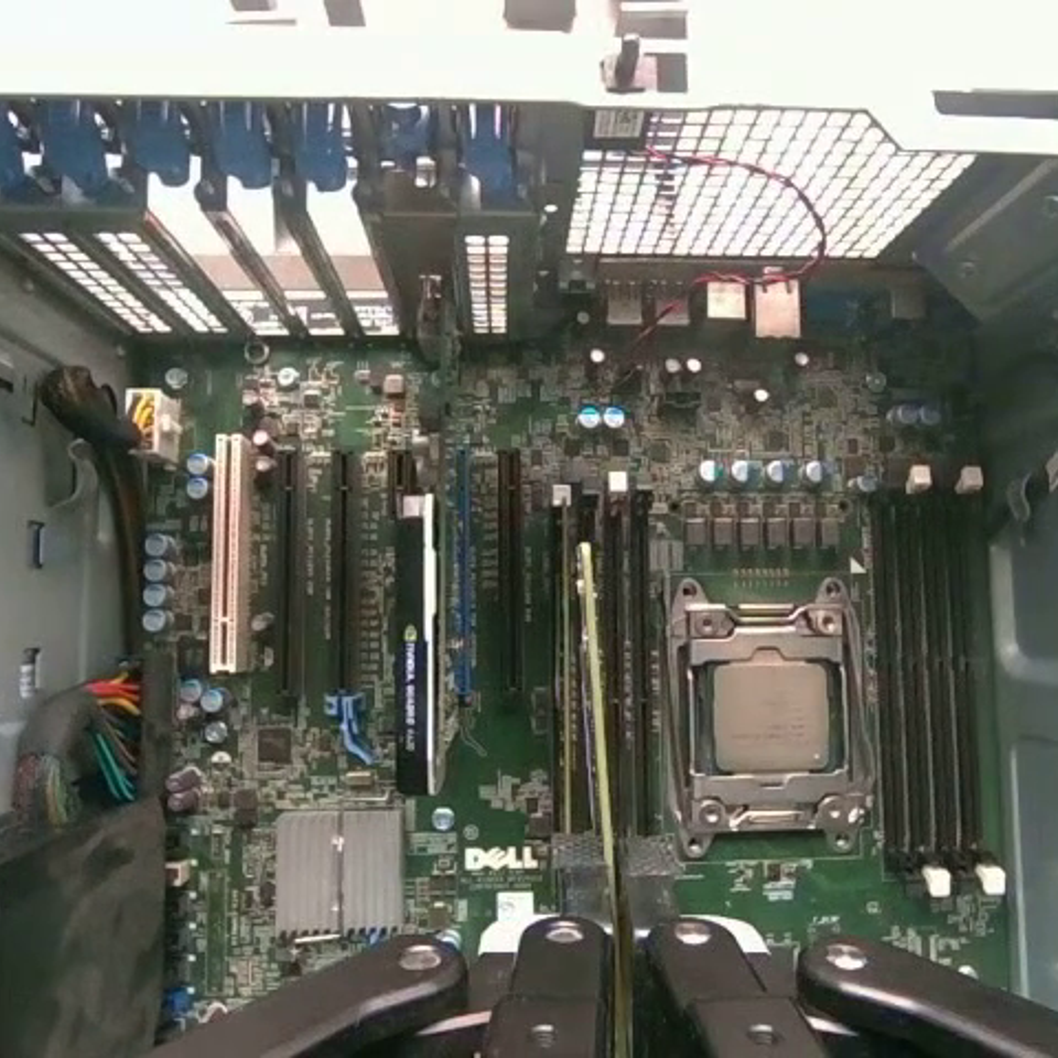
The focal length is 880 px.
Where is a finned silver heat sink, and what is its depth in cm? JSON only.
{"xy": [340, 867], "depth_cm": 30.8}
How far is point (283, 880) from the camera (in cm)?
30.5
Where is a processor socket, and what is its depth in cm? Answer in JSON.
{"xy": [765, 717], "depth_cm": 32.3}
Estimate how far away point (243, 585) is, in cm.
31.5
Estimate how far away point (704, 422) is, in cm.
34.0
